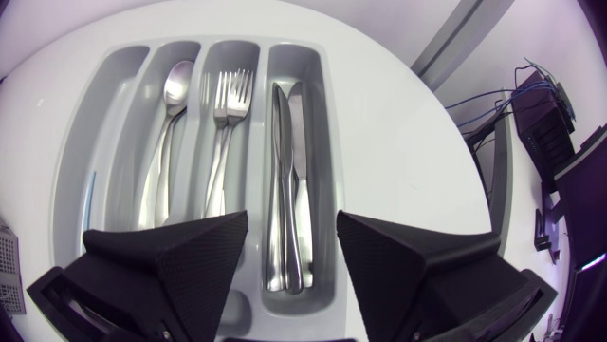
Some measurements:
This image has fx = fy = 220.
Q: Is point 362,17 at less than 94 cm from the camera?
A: yes
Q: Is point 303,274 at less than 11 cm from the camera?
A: no
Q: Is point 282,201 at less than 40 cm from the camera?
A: yes
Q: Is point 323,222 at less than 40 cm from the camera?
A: yes
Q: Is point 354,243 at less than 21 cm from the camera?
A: yes
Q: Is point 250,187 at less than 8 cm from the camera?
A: no
